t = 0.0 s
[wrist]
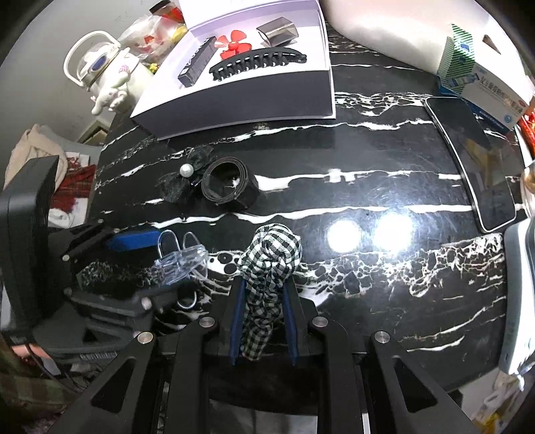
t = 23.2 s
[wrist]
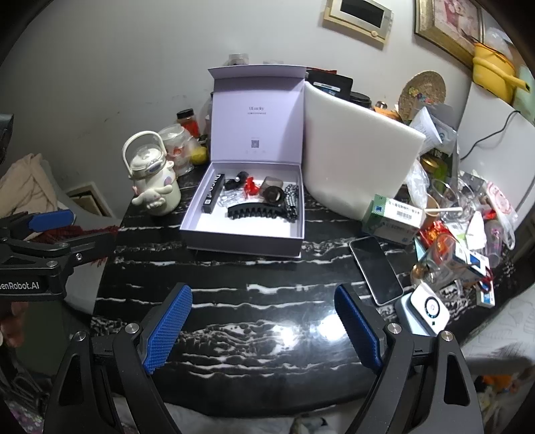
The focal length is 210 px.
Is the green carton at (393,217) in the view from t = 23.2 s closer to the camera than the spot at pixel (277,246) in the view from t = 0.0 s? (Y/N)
N
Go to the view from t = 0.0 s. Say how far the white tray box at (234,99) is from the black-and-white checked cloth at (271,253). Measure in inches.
About 5.7 inches
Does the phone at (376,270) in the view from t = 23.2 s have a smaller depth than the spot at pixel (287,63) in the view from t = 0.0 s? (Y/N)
N
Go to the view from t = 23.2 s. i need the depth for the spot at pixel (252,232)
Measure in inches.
About 16.5 inches
